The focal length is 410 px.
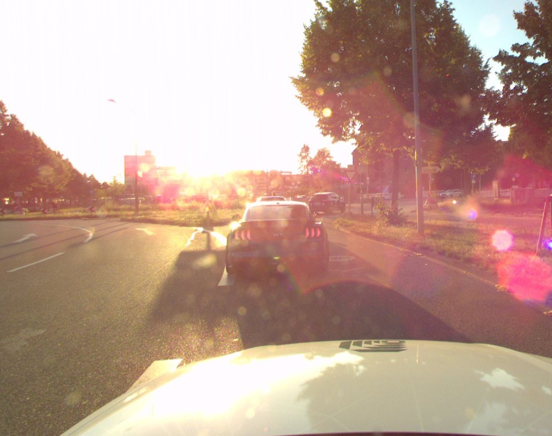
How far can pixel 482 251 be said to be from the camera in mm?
8103

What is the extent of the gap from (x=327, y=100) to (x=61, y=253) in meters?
9.88

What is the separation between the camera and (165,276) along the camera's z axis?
8.25 metres

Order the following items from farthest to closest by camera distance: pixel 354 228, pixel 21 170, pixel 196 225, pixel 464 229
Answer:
1. pixel 21 170
2. pixel 196 225
3. pixel 354 228
4. pixel 464 229

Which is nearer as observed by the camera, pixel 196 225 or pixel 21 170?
pixel 196 225

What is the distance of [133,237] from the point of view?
1706 centimetres

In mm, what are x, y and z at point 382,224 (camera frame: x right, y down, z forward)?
(4660, 309, 16806)

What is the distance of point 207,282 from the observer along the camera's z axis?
755 cm

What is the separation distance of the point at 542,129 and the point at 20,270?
1138 cm

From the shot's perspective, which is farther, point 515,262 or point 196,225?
point 196,225

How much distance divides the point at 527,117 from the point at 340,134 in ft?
37.0

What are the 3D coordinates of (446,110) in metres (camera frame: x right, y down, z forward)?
(6.45, -4.00, 14.03)

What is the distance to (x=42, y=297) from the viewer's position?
283 inches

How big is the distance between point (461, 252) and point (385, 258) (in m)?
1.69

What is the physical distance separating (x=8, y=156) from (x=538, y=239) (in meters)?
63.2

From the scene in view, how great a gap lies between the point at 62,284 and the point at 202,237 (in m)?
8.21

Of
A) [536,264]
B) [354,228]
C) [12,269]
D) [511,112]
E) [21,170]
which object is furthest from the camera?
[21,170]

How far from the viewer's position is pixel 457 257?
7873mm

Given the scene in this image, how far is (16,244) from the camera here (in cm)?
1611

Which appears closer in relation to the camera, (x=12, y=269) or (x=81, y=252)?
(x=12, y=269)

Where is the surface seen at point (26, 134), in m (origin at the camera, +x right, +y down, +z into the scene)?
(-30.51, -10.80, 59.67)

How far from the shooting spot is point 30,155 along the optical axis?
5926 cm

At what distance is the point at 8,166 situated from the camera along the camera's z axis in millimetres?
57801
